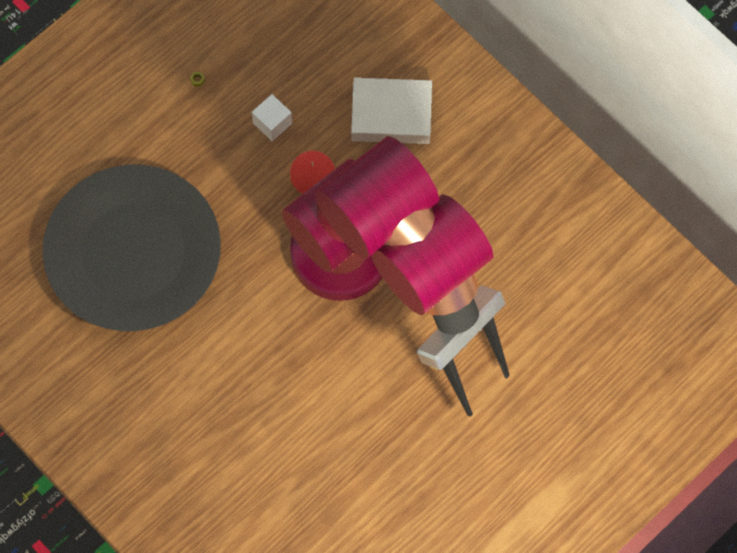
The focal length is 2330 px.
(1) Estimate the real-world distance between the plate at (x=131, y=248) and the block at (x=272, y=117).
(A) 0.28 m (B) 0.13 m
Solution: (A) 0.28 m
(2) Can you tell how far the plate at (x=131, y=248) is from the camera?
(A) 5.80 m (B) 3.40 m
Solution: (B) 3.40 m
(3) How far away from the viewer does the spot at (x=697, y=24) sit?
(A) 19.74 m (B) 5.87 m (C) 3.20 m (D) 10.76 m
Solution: (C) 3.20 m
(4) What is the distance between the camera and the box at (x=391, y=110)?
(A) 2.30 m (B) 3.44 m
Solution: (B) 3.44 m
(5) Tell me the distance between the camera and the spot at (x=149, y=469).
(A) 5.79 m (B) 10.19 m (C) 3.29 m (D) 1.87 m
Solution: (C) 3.29 m
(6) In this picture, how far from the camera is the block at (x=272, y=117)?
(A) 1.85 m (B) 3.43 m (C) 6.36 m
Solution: (B) 3.43 m
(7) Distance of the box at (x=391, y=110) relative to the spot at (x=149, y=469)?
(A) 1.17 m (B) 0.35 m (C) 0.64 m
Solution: (C) 0.64 m
